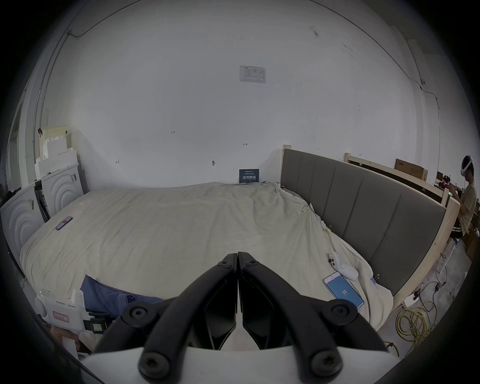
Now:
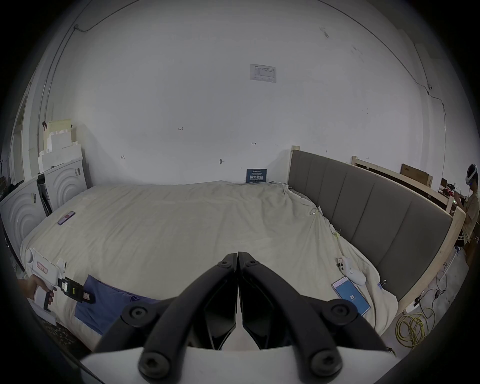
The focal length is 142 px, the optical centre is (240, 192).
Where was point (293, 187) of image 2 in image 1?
[285, 185]
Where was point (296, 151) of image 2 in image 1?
[287, 150]
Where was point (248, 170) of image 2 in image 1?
[241, 171]
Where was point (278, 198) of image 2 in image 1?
[269, 196]
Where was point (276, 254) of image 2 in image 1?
[267, 251]
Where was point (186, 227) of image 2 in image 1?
[179, 227]
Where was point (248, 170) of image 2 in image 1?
[241, 170]
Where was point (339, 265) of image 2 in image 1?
[330, 260]
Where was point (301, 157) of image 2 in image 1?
[291, 156]
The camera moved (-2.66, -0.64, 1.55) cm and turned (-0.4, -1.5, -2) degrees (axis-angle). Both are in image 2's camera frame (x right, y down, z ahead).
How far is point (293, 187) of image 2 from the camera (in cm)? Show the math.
In image 1: (285, 185)
Lens distortion: small
With the camera's turn undone = (285, 185) rotated by (0.4, 1.5, 2) degrees = (289, 186)
Parallax in x = 289 - 293 = -4 px, too small to triangulate
Estimated depth ≈ 102.5 cm
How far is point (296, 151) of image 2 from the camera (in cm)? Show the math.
In image 1: (287, 150)
Lens distortion: small
With the camera's turn undone = (287, 150) rotated by (0.4, 1.5, 2) degrees = (293, 150)
Parallax in x = 293 - 296 = -3 px, too small to triangulate
Estimated depth ≈ 103.2 cm
